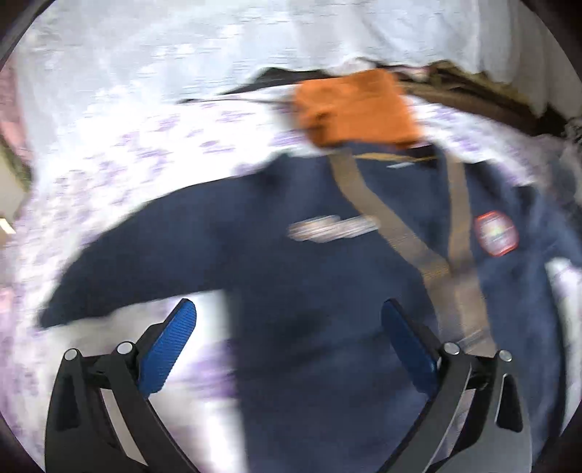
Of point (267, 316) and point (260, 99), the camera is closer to point (267, 316).
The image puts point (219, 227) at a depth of 191 mm.
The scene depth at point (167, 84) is 413 mm.
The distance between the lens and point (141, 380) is 52 mm.
